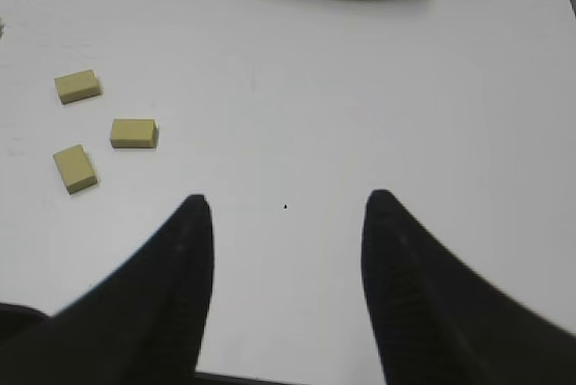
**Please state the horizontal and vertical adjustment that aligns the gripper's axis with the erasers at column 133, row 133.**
Left by 116 mm, down by 91 mm

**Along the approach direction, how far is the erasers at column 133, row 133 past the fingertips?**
253 mm

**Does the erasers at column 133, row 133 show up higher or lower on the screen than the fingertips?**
Higher

